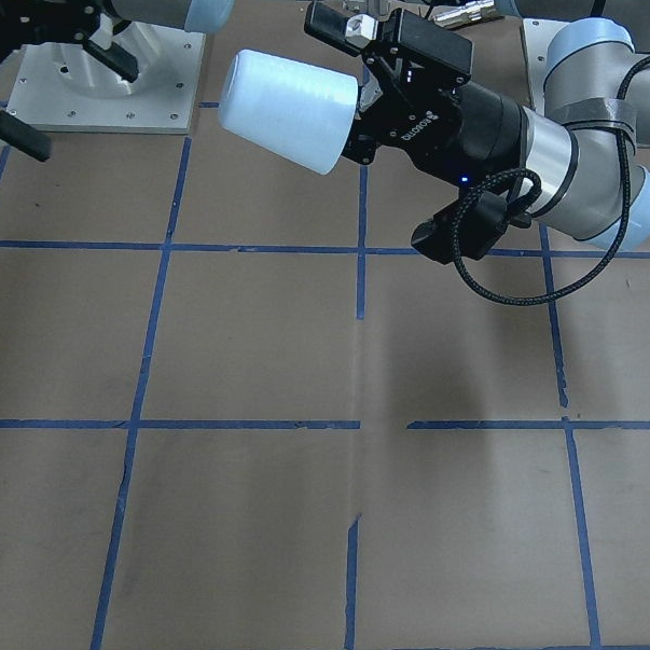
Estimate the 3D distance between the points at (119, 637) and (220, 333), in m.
0.343
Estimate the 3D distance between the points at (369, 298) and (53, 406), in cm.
38.3
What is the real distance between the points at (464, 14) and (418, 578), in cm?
85.0
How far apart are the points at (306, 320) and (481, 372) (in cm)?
22.1
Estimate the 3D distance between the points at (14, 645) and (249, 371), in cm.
35.3
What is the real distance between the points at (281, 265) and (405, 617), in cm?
44.8
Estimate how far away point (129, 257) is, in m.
0.947
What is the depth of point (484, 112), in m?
0.530
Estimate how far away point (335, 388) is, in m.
0.871
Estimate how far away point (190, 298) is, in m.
0.925
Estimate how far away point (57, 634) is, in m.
0.729
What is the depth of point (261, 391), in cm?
86.7
